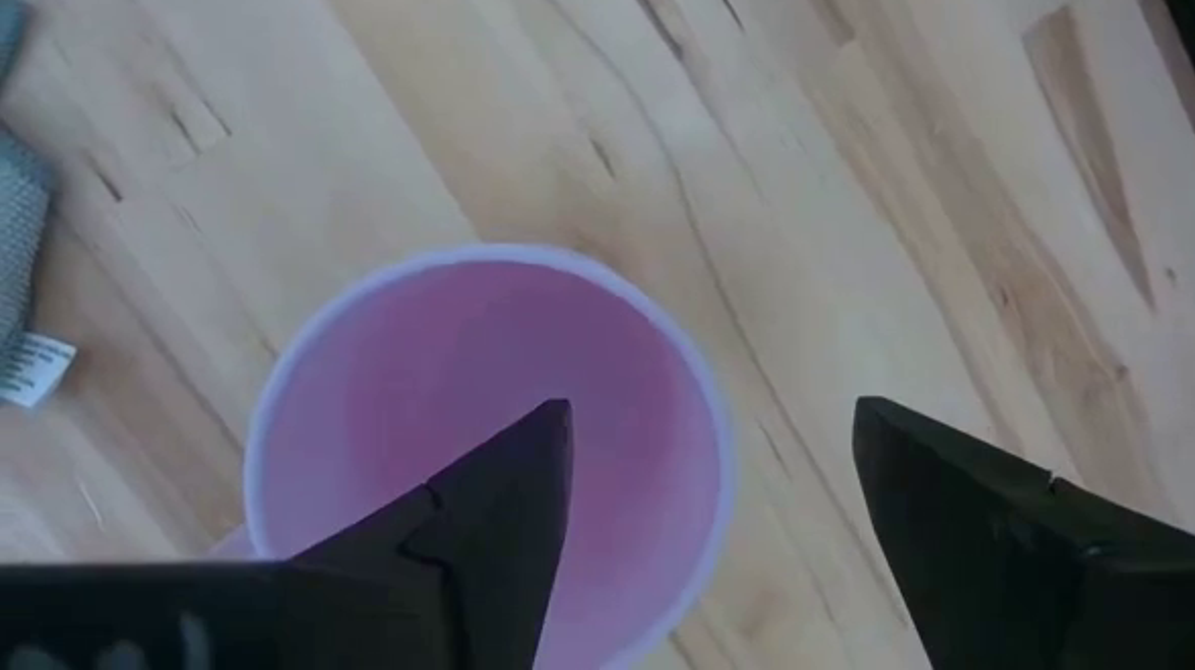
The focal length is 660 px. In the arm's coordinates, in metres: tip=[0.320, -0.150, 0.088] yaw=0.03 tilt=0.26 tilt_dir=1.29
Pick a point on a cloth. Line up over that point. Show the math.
Cloth: pixel (23, 171)
Spot straight below the gripper: (702, 400)
Offset right in the picture ~ -0.175 m
Offset up in the picture ~ 0.048 m
Picture right, in the arm's axes = (cos(yaw), sin(yaw)) = (cos(0.03), sin(0.03)) = (1.000, 0.030)
Picture up, in the arm's axes = (-sin(yaw), cos(yaw)) = (-0.030, 1.000)
Move = offset right * picture right + offset up * picture up = -0.175 * (1.000, 0.030) + 0.048 * (-0.030, 1.000) = (-0.176, 0.043) m
New position = tip + move = (0.320, -0.150) + (-0.176, 0.043) = (0.144, -0.107) m
Length of the move = sqrt((-0.176)**2 + 0.043**2) = 0.181 m
Lined up before moving (within 0.02 m)? 0.181 >= 0.02, so no
